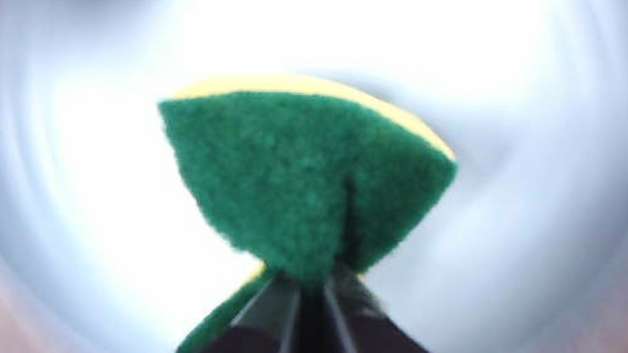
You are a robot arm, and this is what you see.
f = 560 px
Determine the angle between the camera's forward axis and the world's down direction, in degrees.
11°
